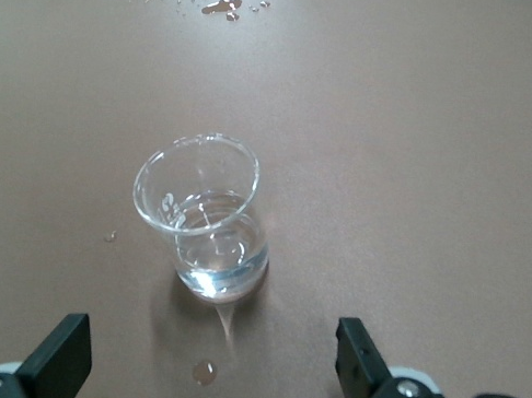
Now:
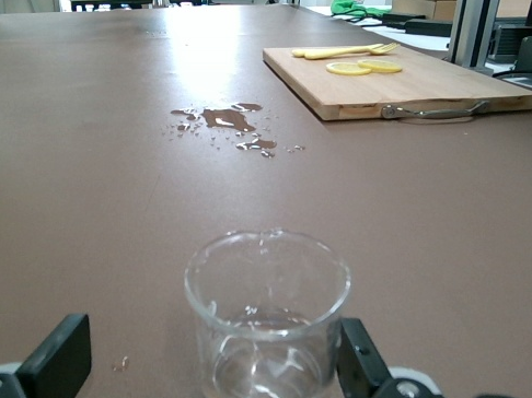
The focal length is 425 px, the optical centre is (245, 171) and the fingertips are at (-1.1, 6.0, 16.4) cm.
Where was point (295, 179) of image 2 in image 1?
[257, 45]
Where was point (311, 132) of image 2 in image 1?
out of view
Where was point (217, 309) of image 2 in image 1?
[173, 197]
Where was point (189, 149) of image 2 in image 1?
[156, 19]
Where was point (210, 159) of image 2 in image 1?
[176, 30]
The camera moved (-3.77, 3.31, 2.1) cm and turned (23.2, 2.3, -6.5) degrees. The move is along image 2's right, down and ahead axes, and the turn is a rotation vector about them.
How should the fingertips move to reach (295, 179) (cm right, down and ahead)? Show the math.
Same point in image 1: (257, 45)
Lens distortion: small
Without the rotation = (257, 45) rotated by (-23.2, -2.3, 6.5) degrees = (244, 222)
Disparity in x = 244 - 295 = -51 px
Pixels from centre = 244 - 245 = -1 px
Depth = (focal length · move right - pixels from centre · move ahead) / disparity = (425 · (-3.77) - (-1) · 2.1) / (-51) = (-1602.25 - (-2.1)) / (-51) = -1600.15 / (-51) = 31.4 cm
Right of the camera = (x - centre x) · depth / focal length = (295 - 245) · 31.4 / 425 = 3.7 cm
Down from the camera = (y - centre y) · depth / focal length = (179 - 171) · 31.4 / 425 = 0.6 cm
From the fingertips = (right, down, depth) - fingertips = (3.7, 0.6, 31.4) - (-1.1, 6.0, 16.4) = (4.8, -5.4, 15.0) cm
Would closing now pinch that exact spot? no
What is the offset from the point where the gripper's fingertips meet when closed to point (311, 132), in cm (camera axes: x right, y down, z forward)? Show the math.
Same point in image 1: out of view, so can't triangulate
Depth ≈ 39.6 cm
Right of the camera = (x - centre x) · depth / focal length = (311 - 245) · 39.6 / 425 = 6.1 cm
Down from the camera = (y - centre y) · depth / focal length = (132 - 171) · 39.6 / 425 = -3.6 cm
From the fingertips = (right, down, depth) - fingertips = (6.1, -3.6, 39.6) - (-1.1, 6.0, 16.4) = (7.2, -9.6, 23.2) cm
Would closing now pinch that exact spot? no
